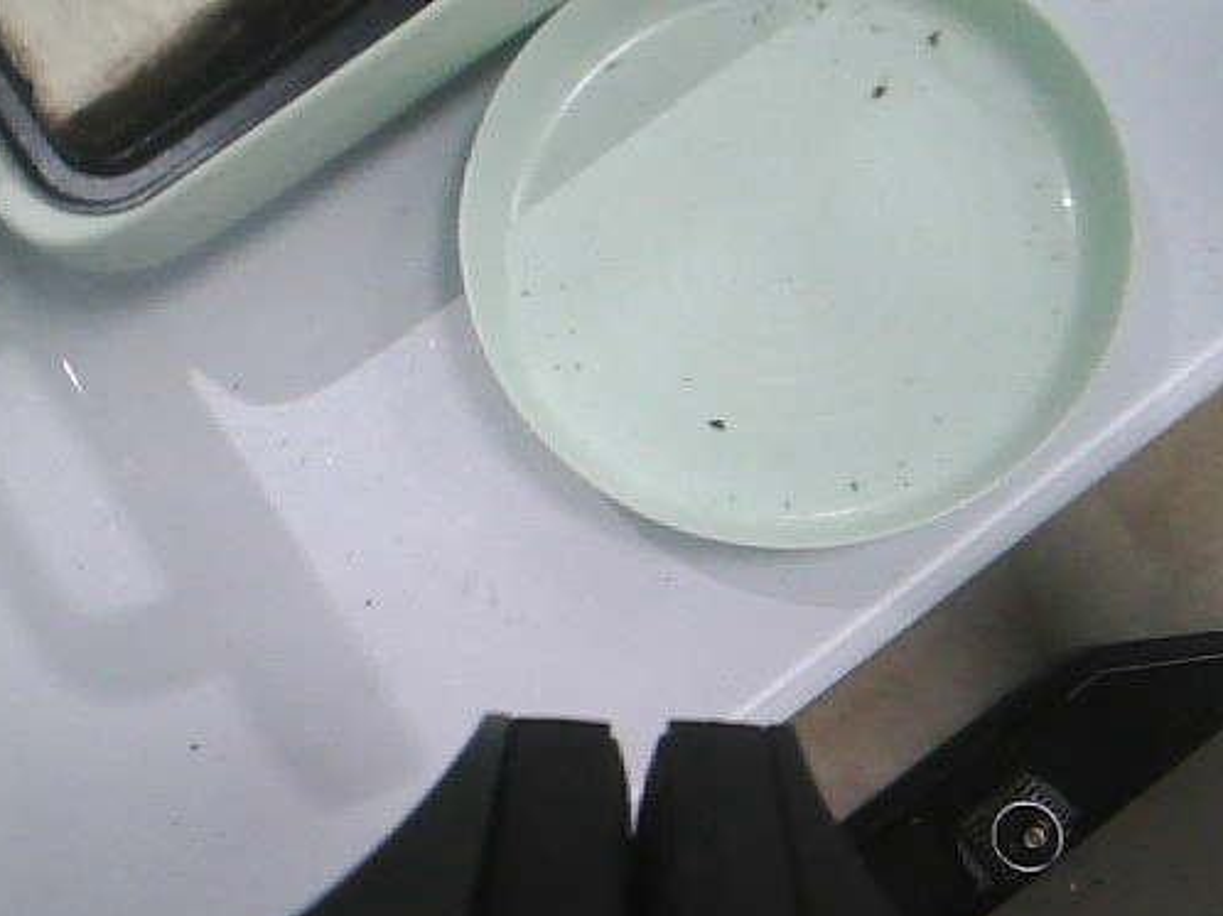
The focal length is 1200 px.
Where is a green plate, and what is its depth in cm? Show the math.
Position in the image: (799, 246)
Opposite edges: (465, 273), (1125, 273)
Span in the image = 1125 − 465 = 660 px
Real span ≈ 18.1 cm
Distance = focal length × real span / span in the image = 1200 × 18.1 / 660 = 32.9 cm
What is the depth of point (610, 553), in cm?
34.5
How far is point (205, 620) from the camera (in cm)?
35.1
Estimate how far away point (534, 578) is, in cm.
34.6
